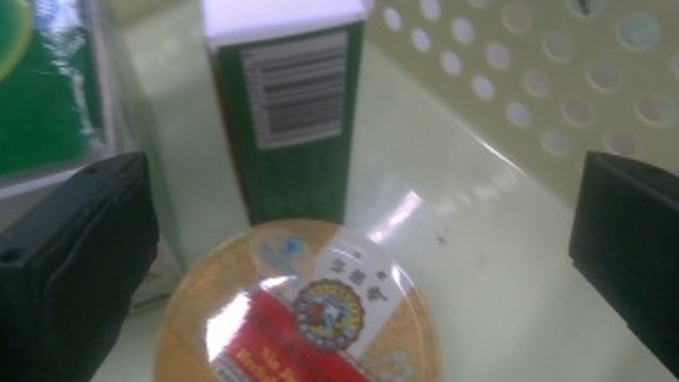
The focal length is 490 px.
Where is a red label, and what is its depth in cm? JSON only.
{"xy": [311, 378], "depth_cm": 11.6}
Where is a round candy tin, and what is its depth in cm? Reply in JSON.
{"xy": [297, 333], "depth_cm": 12.2}
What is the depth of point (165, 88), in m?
0.20
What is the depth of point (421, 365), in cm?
11.9
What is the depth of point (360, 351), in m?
0.12
